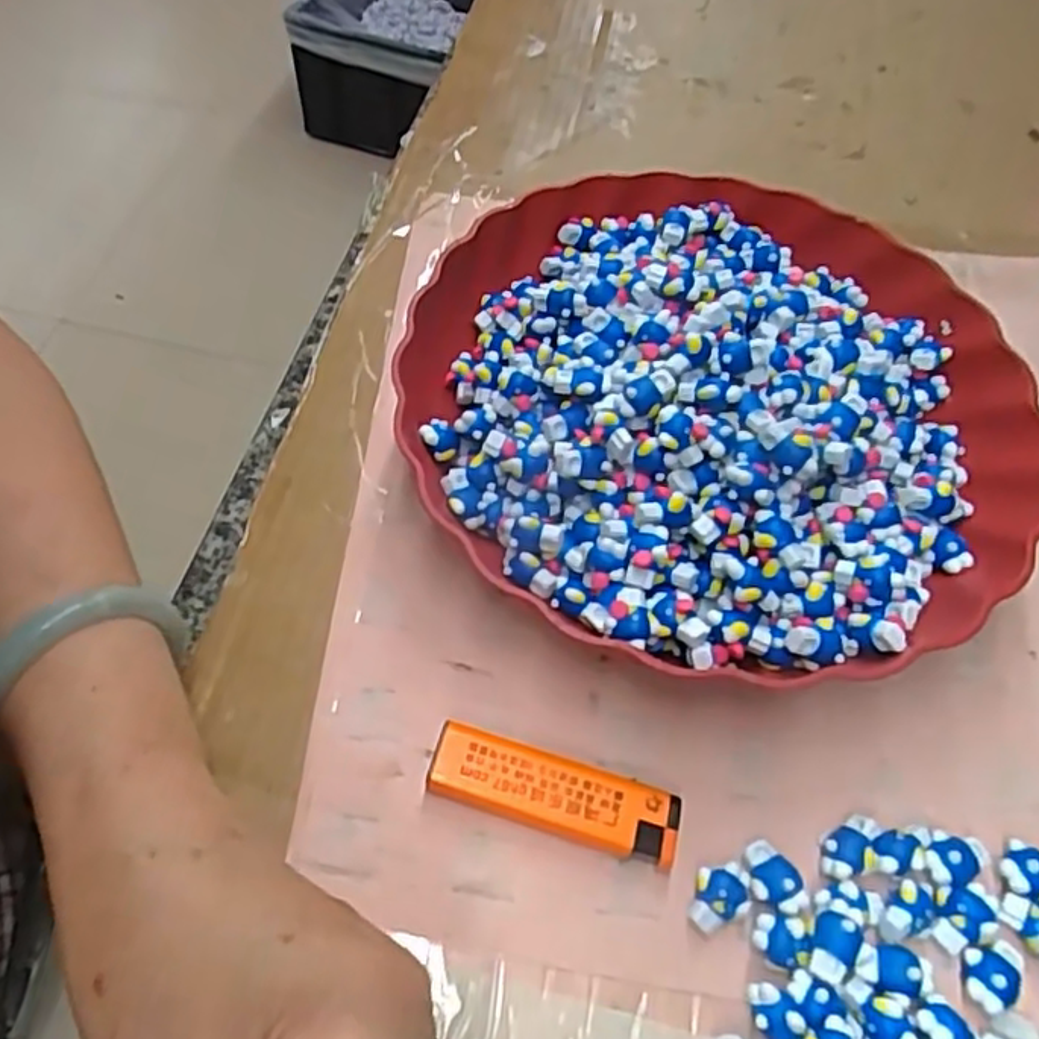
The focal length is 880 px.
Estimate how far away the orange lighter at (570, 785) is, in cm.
28.5
